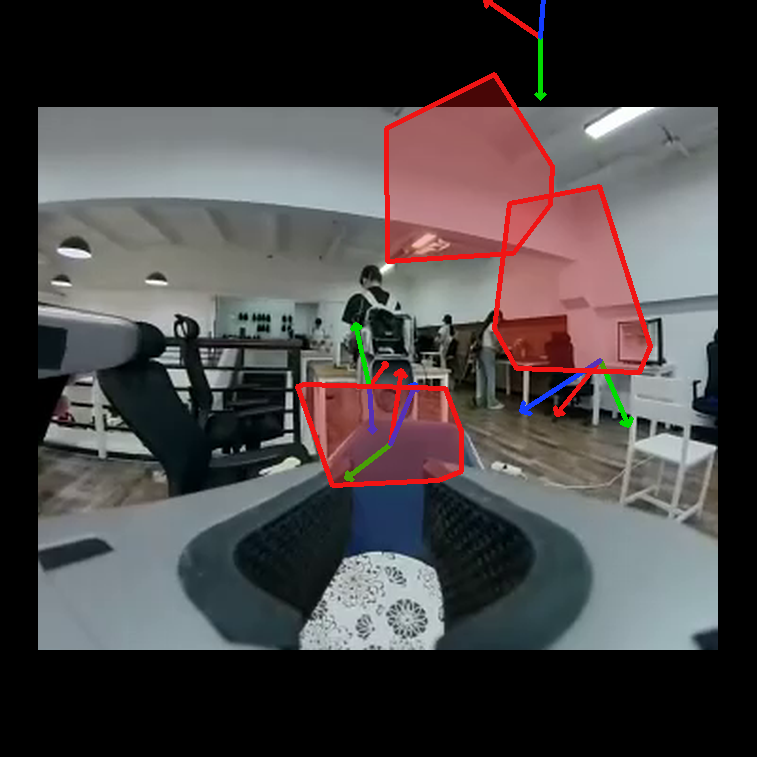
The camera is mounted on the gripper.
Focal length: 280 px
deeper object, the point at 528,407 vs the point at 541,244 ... the point at 528,407
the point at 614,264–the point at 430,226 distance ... 2.40 meters
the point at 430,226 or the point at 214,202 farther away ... the point at 430,226
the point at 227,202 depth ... 1.81 meters
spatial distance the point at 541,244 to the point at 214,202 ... 3.37 meters
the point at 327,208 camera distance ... 2.01 meters
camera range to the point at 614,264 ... 2.59 meters
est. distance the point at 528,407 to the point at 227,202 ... 4.32 meters
